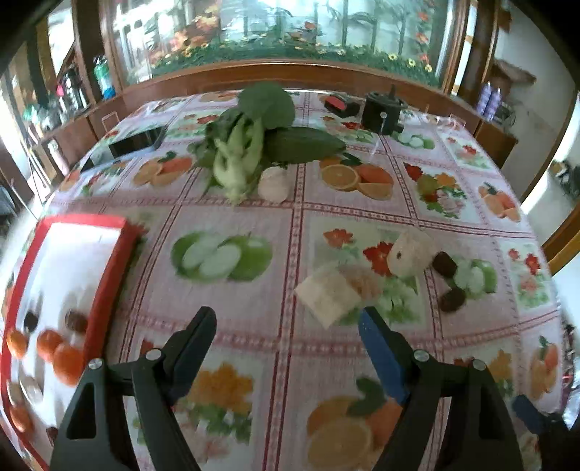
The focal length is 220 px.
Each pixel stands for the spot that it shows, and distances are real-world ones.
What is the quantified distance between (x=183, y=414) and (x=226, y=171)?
0.653 ft

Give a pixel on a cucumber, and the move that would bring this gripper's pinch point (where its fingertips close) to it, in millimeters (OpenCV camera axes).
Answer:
(305, 145), offset (22, -160, 115)

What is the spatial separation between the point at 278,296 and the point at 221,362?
6.2 cm

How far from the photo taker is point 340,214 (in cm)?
19.9

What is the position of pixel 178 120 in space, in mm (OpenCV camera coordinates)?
(-193, -231, 316)

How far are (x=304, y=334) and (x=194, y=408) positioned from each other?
9.3 cm

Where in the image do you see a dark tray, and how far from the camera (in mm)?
[138, 139], 279 mm

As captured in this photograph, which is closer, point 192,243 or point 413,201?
point 192,243

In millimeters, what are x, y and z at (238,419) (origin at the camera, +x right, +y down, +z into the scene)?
(-31, 108, 109)

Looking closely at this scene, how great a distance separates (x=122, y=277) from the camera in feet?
0.522

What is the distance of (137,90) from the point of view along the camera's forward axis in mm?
760

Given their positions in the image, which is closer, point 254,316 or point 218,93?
point 254,316

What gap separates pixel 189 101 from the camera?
361 mm

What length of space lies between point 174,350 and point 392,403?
14.0cm

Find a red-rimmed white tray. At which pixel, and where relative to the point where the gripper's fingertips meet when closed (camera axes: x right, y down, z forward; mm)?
[109,275], offset (-136, -15, 0)

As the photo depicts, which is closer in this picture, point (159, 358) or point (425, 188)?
point (159, 358)

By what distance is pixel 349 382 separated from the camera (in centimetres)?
12.4

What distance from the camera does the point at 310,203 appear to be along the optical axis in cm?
20.4

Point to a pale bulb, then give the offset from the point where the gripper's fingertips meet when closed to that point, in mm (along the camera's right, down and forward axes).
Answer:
[273,183], offset (-11, -93, 58)

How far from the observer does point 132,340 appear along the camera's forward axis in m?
0.132

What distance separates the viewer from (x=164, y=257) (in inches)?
6.74
